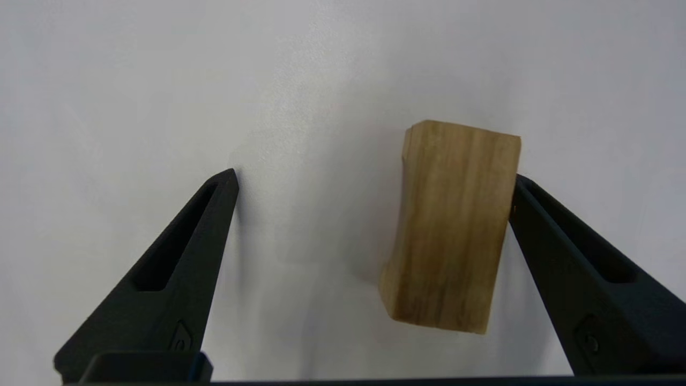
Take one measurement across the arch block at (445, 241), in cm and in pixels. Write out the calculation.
Actual size ≈ 5.8 cm
Opposite edges: (431, 327), (466, 126)
Size in the image = √((466 − 431)² + (327 − 126)²) = 204 px
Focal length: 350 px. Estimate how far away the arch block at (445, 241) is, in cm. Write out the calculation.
Depth = focal length × actual size / size in the image = 350 × 5.8 / 204 = 10.0 cm
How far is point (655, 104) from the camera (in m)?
0.122
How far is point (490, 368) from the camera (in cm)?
12.6
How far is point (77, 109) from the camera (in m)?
0.111
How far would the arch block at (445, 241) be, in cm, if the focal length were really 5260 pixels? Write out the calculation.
Depth = focal length × actual size / size in the image = 5260 × 5.8 / 204 = 149.5 cm
